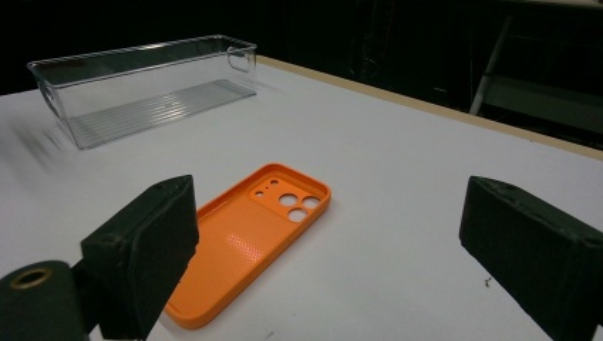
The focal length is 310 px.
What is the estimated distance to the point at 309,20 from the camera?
5.373 feet

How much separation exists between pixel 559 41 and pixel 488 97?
0.36 meters

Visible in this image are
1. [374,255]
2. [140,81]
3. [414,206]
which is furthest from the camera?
[140,81]

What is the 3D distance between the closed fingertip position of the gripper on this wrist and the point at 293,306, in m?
0.12

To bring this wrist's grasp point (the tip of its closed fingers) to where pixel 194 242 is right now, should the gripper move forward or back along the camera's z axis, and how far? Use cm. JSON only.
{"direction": "back", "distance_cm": 2.6}

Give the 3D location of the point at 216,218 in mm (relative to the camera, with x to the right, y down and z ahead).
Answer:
(-69, 39, 254)

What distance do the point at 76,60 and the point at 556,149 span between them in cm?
59.1

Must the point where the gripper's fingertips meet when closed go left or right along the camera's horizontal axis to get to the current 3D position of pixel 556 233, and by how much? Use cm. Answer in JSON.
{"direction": "right", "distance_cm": 4.4}

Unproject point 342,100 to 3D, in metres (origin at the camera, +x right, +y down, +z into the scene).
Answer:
(0.065, -0.110, 0.480)

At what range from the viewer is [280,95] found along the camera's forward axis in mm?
486

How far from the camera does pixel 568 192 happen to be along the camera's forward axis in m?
0.30

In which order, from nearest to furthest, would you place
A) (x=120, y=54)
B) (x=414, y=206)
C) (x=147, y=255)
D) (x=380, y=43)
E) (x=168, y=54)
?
(x=147, y=255), (x=414, y=206), (x=120, y=54), (x=168, y=54), (x=380, y=43)

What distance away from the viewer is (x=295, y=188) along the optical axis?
0.29 meters

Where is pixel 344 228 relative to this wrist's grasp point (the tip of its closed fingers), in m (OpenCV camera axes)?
(0.028, 0.039, 0.142)

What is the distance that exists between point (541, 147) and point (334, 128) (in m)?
0.25

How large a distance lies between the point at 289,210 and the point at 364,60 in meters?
1.94

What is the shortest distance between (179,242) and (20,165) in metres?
0.34

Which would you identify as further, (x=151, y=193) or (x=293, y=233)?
(x=293, y=233)

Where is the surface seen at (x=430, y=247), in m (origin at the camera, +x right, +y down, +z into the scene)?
(0.101, 0.060, 0.240)

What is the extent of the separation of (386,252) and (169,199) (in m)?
0.20

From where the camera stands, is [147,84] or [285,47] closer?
[147,84]

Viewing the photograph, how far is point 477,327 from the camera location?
0.19 m

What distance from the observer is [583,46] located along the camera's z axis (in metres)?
1.39

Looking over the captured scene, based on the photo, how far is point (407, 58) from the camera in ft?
6.11

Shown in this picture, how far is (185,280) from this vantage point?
0.21m

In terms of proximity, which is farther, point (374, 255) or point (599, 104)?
point (599, 104)

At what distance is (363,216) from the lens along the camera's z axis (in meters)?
0.27
